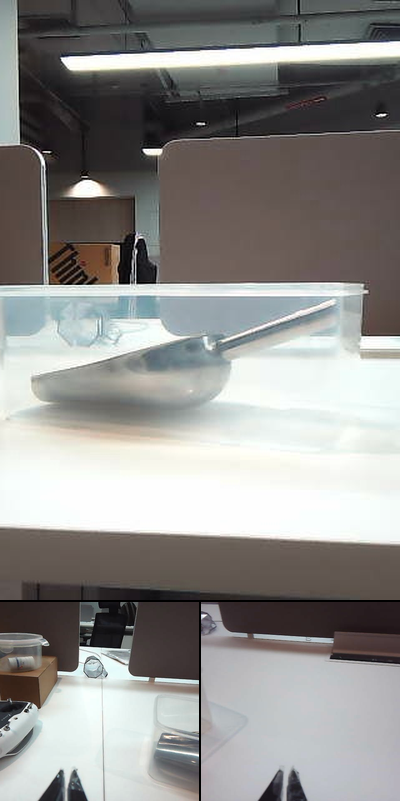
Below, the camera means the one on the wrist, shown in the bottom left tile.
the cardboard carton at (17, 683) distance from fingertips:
422 mm
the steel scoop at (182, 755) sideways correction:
right: 176 mm
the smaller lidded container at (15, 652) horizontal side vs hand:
left
